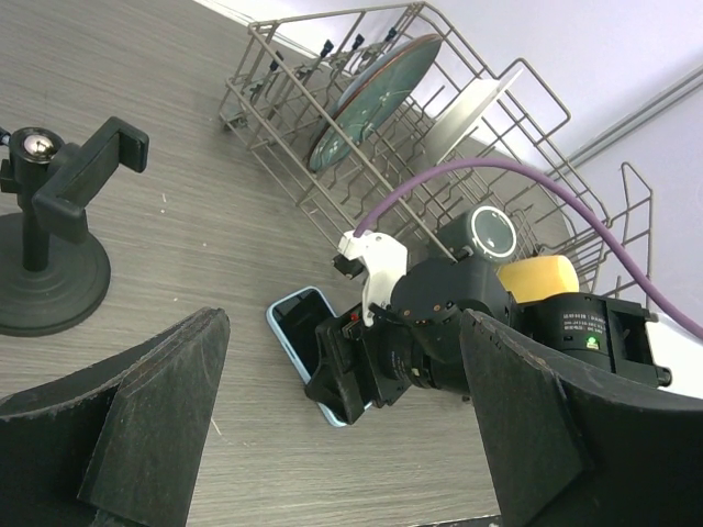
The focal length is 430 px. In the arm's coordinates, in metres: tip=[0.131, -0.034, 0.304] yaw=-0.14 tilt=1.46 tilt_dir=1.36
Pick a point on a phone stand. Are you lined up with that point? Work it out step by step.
Phone stand: at (55, 266)
Where the gripper would land, going straight down: (161, 445)
Gap right in the image ≈ -0.118 m
Gap up in the image ≈ 0.129 m
Image right, in the arm's axes = (cos(yaw), sin(yaw)) = (cos(-0.14), sin(-0.14)) = (0.990, -0.140)
Image up, in the arm's axes = (-sin(yaw), cos(yaw)) = (0.140, 0.990)
Move = gap right · image right + gap up · image up = -0.118 · (0.990, -0.140) + 0.129 · (0.140, 0.990) = (-0.099, 0.144) m
Goal = tip + move = (0.131, -0.034) + (-0.099, 0.144) = (0.032, 0.110) m
Length of the move = √((-0.099)² + 0.144²) = 0.175 m
Lined up (within 0.02 m)? 0.175 ≥ 0.02, so no
